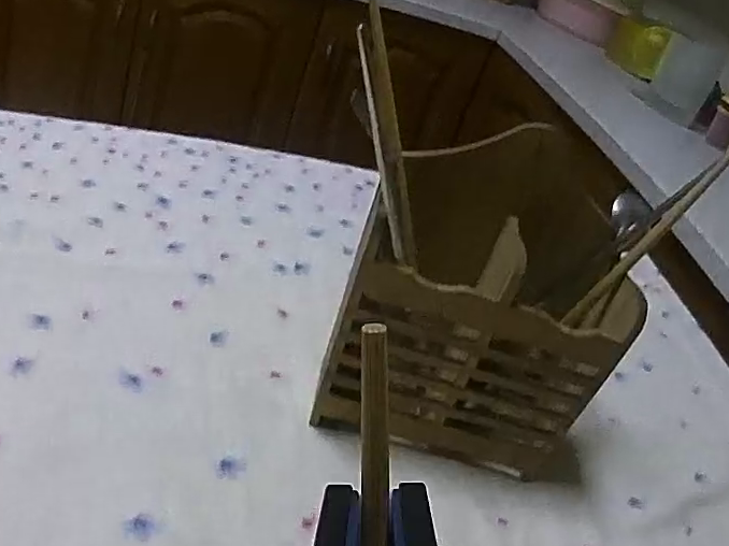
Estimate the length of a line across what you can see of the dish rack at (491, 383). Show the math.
Physical span ≈ 19.3 cm
Edge pixels: (448, 456), (549, 126)
Apparent span = √((549 - 448)² + (456 - 126)²) = 345 px
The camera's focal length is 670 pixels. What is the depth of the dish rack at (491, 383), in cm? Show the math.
Depth = focal length · physical span / apparent span = 670 · 19.3 / 345 = 37.5 cm
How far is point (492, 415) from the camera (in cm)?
36.4
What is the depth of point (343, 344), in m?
0.341
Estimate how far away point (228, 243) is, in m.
0.481
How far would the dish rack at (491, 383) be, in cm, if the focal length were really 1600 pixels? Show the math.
Depth = focal length · physical span / apparent span = 1600 · 19.3 / 345 = 89.5 cm
